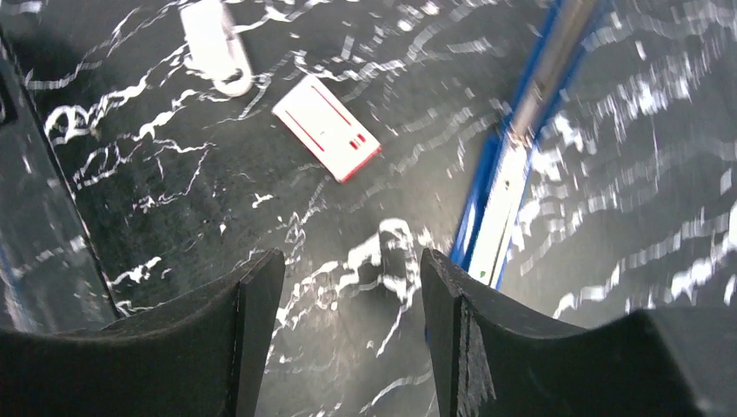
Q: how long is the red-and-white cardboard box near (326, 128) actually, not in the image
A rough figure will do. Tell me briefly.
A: Best guess, 7 cm.
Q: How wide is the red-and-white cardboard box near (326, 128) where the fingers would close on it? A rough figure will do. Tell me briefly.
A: About 4 cm.
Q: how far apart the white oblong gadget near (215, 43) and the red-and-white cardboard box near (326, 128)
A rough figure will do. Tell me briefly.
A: roughly 9 cm
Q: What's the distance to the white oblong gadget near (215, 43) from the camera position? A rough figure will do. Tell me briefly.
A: About 25 cm from the camera.
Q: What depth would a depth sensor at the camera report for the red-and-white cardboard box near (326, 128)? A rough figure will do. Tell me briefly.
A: It's 25 cm away.
